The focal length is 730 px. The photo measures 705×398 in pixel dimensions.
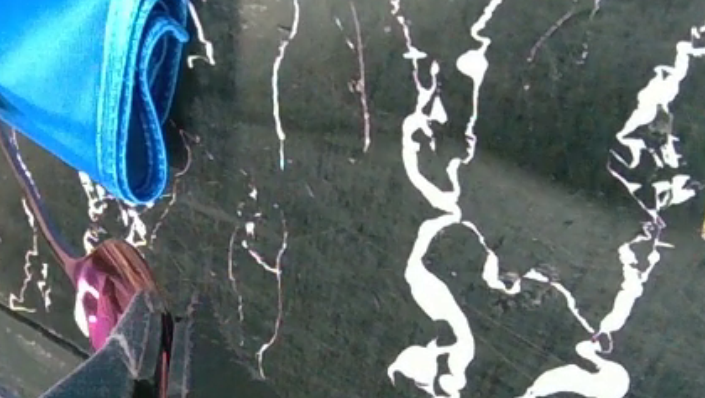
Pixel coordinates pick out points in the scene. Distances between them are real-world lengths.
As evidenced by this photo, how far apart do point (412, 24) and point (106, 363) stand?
125mm

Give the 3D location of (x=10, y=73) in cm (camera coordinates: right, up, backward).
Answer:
(-12.1, 4.5, -24.2)

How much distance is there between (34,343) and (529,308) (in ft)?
0.810

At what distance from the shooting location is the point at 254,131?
0.226 meters

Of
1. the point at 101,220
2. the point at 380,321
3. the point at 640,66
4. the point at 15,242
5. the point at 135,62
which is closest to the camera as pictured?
the point at 640,66

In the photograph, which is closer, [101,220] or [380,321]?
[380,321]

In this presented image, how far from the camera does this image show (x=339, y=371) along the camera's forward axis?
0.251 m

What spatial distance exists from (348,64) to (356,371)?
105mm

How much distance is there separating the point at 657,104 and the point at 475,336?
3.22 inches

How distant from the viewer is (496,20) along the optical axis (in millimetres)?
182

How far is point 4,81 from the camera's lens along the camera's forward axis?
0.812ft

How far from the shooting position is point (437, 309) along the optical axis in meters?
0.223

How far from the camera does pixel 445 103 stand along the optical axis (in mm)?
195

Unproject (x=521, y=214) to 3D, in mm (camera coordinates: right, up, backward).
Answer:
(42, -4, -199)

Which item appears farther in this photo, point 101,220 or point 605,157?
point 101,220

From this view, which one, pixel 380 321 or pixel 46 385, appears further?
pixel 46 385

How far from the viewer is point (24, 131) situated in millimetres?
253

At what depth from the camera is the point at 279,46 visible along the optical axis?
0.210m

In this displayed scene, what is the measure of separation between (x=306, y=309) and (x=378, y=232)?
0.145 feet

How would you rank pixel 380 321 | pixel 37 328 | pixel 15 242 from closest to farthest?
pixel 380 321
pixel 15 242
pixel 37 328

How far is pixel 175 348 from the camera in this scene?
0.112 metres

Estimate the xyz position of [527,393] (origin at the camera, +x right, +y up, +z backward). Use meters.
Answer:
(0.049, -0.056, -0.221)

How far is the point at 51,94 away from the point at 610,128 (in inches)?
6.62
